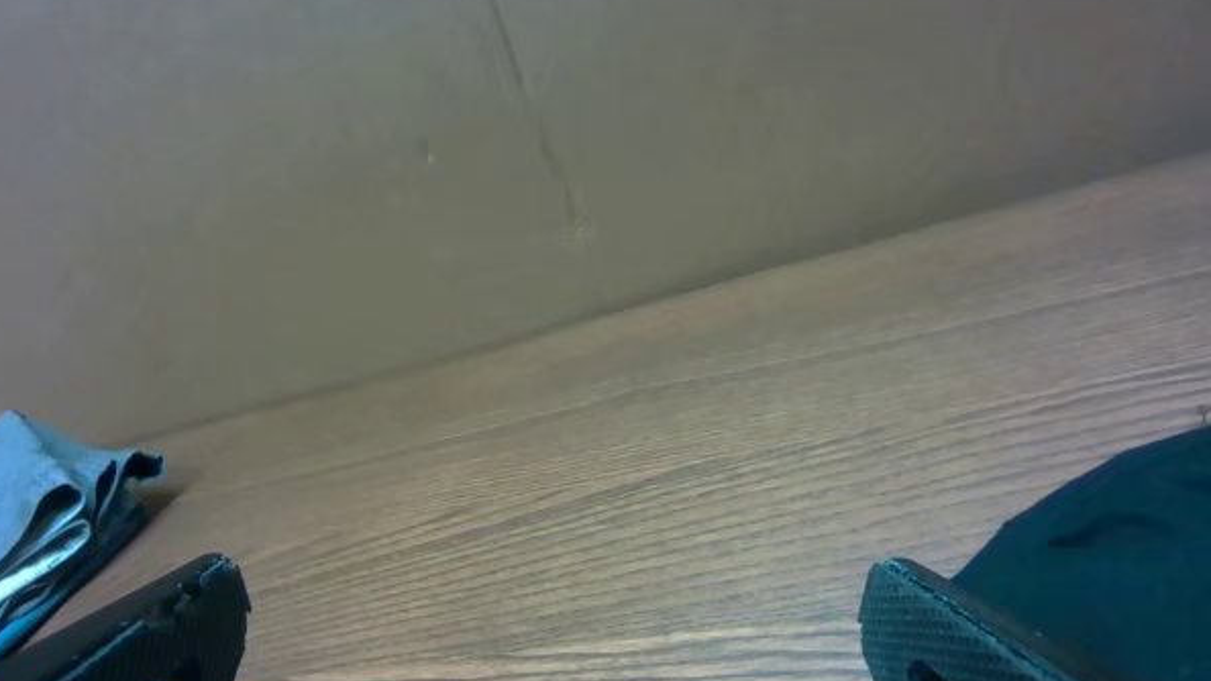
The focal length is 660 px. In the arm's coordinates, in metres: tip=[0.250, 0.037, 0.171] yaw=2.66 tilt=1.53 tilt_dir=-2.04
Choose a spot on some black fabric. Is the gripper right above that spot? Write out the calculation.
Black fabric: at (1091, 567)
Where the gripper would land: below the picture
Offset right in the picture ≈ 0.152 m
Offset up in the picture ≈ 0.118 m
Picture right, in the arm's axes = (cos(yaw), sin(yaw)) = (cos(2.66), sin(2.66)) = (-0.886, 0.463)
Picture up, in the arm's axes = (-sin(yaw), cos(yaw)) = (-0.463, -0.886)
Move = offset right * picture right + offset up * picture up = 0.152 * (-0.886, 0.463) + 0.118 * (-0.463, -0.886) = (-0.189, -0.034) m
New position = tip + move = (0.250, 0.037) + (-0.189, -0.034) = (0.061, 0.003) m
Length of the move = sqrt((-0.189)^2 + (-0.034)^2) = 0.192 m
Lined up (within 0.02 m)? 0.192 >= 0.02, so no
